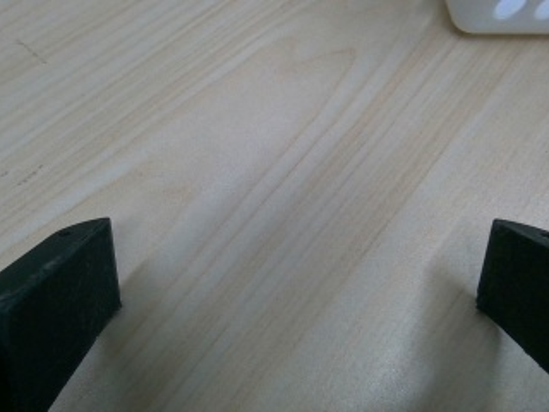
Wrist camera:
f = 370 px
For this image, determine the depth of the spot at pixel <60, 275>. In millimetres, please. Number only.
Answer: 64
For this image, determine the depth of the spot at pixel <177, 345>. In millimetres, please. Number only.
Answer: 90
For this image, determine the depth of the spot at pixel <498, 387>. In millimetres, please. Number only.
Answer: 88
For this image, determine the depth of the spot at pixel <146, 206>. In millimetres, please. Number only.
Answer: 107
For this image, determine the depth of the spot at pixel <150, 203>. In millimetres, please. Number only.
Answer: 107
